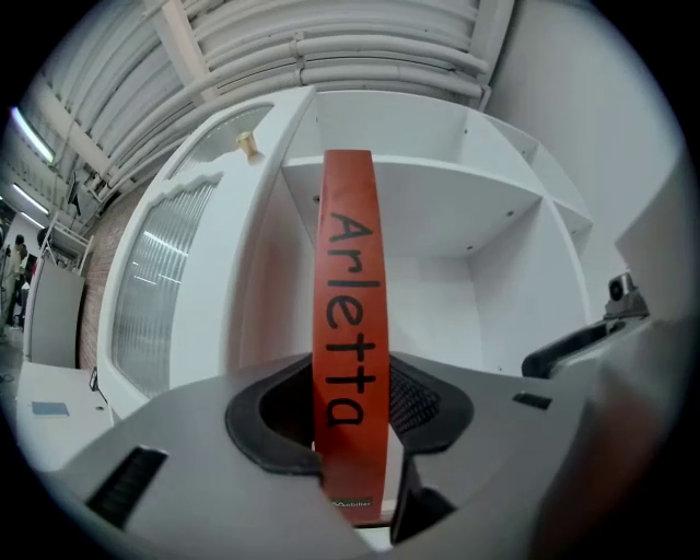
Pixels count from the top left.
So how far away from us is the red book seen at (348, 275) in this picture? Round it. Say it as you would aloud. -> four inches
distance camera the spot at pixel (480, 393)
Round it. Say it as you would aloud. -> two inches
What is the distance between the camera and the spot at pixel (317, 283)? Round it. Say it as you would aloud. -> four inches
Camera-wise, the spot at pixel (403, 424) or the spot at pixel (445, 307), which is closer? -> the spot at pixel (403, 424)
